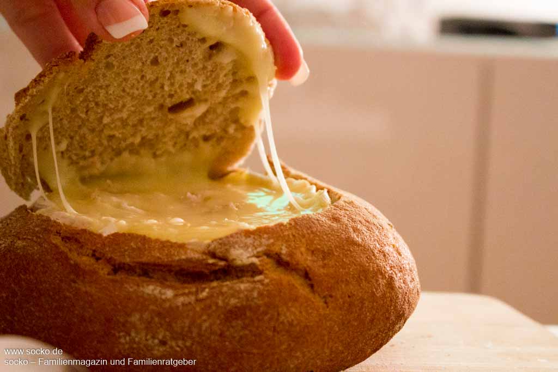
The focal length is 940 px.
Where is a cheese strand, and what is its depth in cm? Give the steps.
Location: (275, 151)
Endpoints: (260, 90), (296, 208)
Apparent size = √((296 − 260)² + (208 − 90)²) = 123 px
Physical size ≈ 4.2 cm
Distance = focal length × physical size ÷ apparent size = 940 × 4.2 ÷ 123 = 32.1 cm
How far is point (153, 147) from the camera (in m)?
0.338
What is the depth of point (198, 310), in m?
0.274
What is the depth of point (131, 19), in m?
0.287
